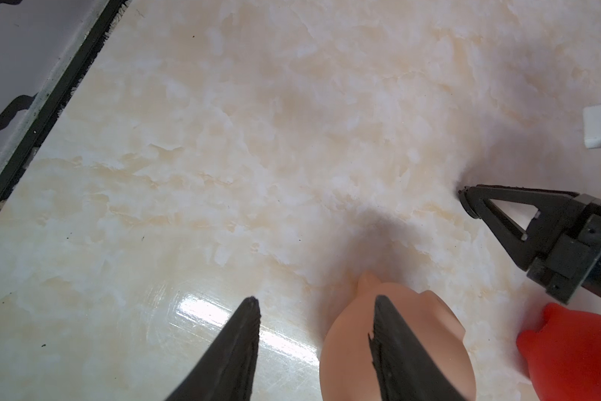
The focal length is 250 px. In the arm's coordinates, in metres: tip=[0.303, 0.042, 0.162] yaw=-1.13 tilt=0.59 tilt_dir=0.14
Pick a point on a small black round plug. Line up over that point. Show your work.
Small black round plug: at (466, 207)
Where the gripper would land: (282, 240)
Error right in the image ≈ 0.198 m
Error up in the image ≈ 0.026 m
Image right, in the arm's axes = (cos(yaw), sin(yaw)) = (cos(-1.13), sin(-1.13)) = (0.427, -0.904)
Image up, in the arm's axes = (-sin(yaw), cos(yaw)) = (0.904, 0.427)
Move = error right * image right + error up * image up = 0.198 * (0.427, -0.904) + 0.026 * (0.904, 0.427) = (0.108, -0.168) m
New position = tip + move = (0.303, 0.042) + (0.108, -0.168) = (0.411, -0.126) m
Length of the move = sqrt(0.108^2 + (-0.168)^2) = 0.200 m
Lined up before moving (within 0.02 m)? 0.200 >= 0.02, so no
